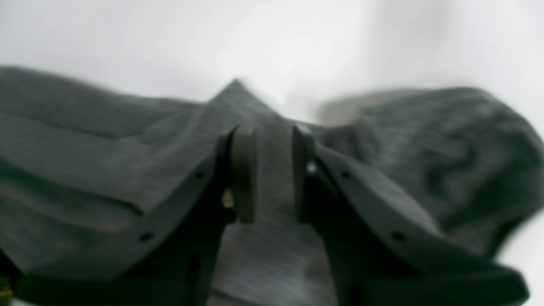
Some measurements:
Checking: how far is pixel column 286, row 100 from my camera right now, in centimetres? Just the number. 16.5
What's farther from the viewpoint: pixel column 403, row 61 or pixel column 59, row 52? pixel column 59, row 52
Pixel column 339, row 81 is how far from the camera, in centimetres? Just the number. 15.7
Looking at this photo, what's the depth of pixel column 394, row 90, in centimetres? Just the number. 14.9
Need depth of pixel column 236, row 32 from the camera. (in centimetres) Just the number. 17.4
